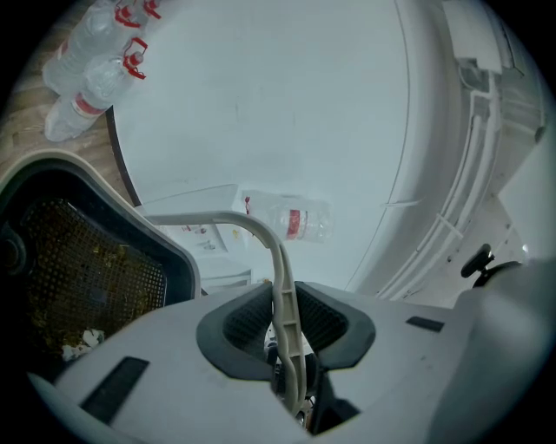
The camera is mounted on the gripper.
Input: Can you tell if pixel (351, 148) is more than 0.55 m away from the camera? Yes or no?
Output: yes
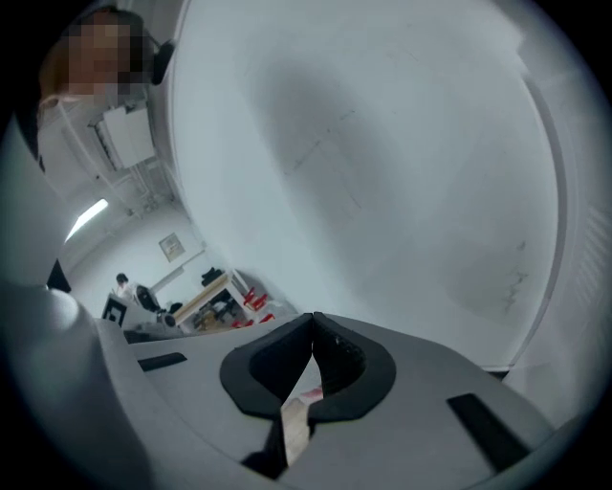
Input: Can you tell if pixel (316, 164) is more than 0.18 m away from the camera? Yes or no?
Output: yes
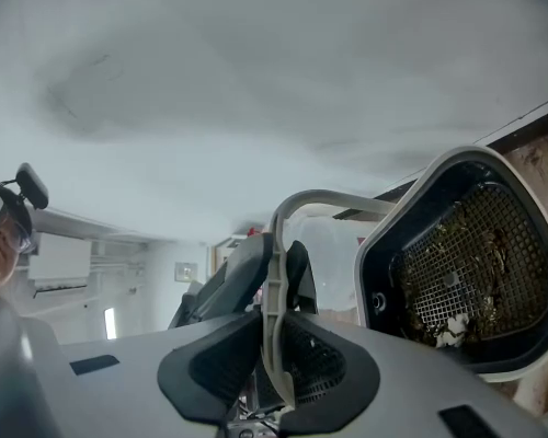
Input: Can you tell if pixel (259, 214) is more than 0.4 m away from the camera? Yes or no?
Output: yes
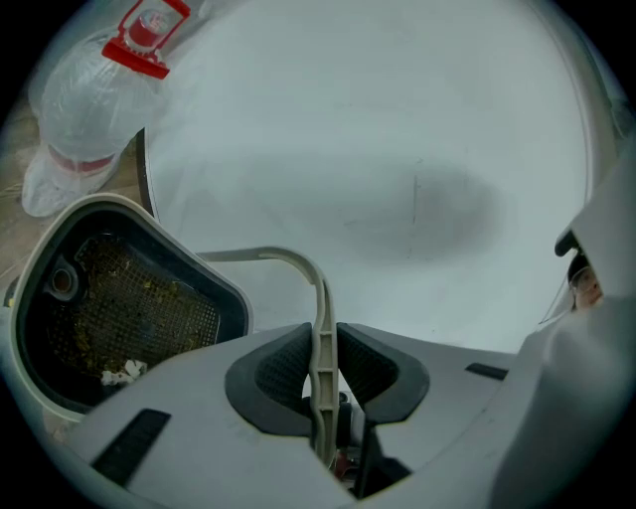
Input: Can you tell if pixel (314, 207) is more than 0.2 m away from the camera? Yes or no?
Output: yes
